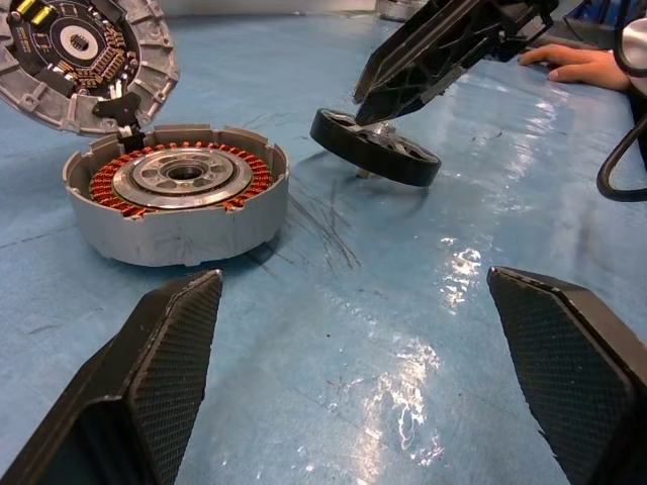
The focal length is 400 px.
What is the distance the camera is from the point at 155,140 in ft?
0.749

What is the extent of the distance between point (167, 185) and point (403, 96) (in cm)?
12.6

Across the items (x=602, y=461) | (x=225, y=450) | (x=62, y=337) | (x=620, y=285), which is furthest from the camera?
(x=620, y=285)

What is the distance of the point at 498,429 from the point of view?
141 mm

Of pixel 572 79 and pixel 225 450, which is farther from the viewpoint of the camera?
pixel 572 79

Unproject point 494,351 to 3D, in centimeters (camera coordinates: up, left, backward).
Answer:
(-4.6, -7.4, -17.0)

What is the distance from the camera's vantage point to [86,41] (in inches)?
8.18

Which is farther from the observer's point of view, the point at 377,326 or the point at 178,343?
the point at 377,326

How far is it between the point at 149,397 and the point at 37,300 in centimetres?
13.7

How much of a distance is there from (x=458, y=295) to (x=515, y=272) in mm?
105

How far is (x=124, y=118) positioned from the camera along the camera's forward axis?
216mm

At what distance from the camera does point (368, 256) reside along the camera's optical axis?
0.702 ft

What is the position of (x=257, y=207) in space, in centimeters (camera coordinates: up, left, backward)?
(1.6, 2.9, -17.7)

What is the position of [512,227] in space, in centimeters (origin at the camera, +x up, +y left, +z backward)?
(1.0, -12.1, -25.3)

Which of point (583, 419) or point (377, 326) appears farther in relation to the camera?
point (377, 326)

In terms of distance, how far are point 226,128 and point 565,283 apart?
7.99 inches

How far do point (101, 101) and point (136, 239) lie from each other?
9.6cm

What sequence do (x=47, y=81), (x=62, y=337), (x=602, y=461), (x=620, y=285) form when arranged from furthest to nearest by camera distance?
(x=620, y=285), (x=47, y=81), (x=62, y=337), (x=602, y=461)

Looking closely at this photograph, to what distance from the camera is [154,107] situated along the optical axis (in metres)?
0.229

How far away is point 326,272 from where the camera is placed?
199 millimetres

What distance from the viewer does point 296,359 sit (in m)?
0.156

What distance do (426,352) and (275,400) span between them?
6.5 centimetres

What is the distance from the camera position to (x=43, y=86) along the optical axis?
19.1cm
